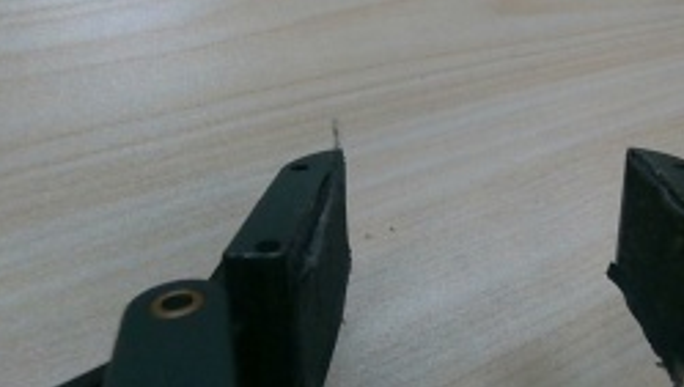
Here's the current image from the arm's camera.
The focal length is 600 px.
At what distance from the camera does the spot at pixel <438, 174> appear?
Answer:
It's roughly 0.141 meters from the lens.
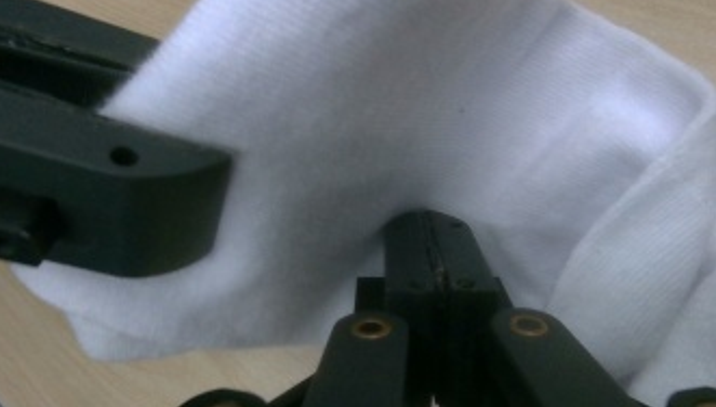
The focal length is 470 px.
At what distance from the camera does the spot at pixel <652, 20> appear?
Answer:
It's roughly 0.109 meters from the lens.
